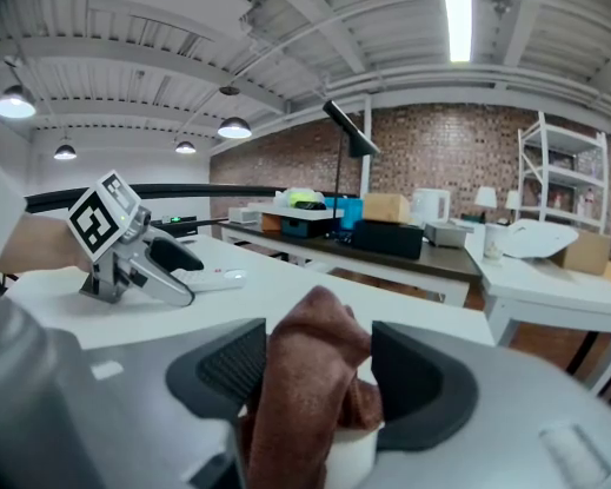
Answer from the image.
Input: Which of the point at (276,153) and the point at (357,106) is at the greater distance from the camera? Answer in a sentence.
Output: Of the pair the point at (276,153) and the point at (357,106), the one farther out is the point at (276,153).
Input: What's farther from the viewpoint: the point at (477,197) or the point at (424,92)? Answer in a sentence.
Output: Between the point at (477,197) and the point at (424,92), the object deeper in the scene is the point at (424,92).
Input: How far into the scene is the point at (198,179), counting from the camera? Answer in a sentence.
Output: From the viewpoint of this photo, the point at (198,179) is 5.18m away.
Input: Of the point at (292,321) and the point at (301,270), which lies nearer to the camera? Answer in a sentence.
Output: In the comparison between the point at (292,321) and the point at (301,270), the closer to the camera is the point at (292,321).
